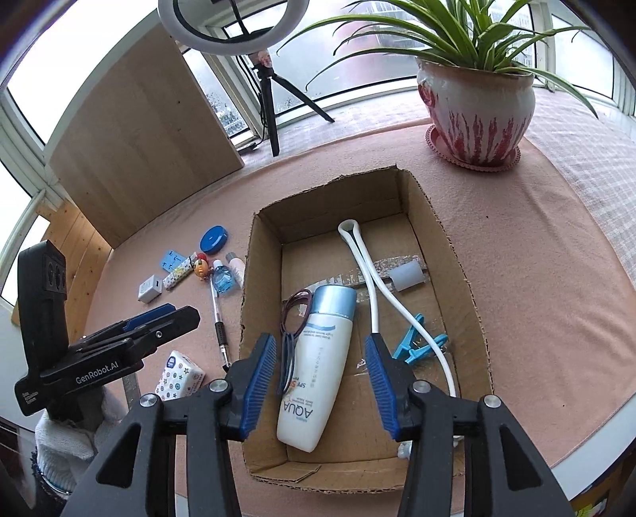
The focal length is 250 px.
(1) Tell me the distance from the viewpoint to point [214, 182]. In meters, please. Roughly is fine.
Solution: 0.49 meters
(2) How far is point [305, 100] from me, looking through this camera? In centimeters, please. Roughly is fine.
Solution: 40 centimeters
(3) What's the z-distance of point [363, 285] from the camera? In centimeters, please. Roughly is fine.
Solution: 24 centimeters
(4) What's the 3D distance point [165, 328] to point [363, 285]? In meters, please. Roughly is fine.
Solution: 0.18 meters
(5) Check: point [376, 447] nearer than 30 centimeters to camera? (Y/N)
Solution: Y
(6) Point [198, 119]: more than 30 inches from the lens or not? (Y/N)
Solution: N
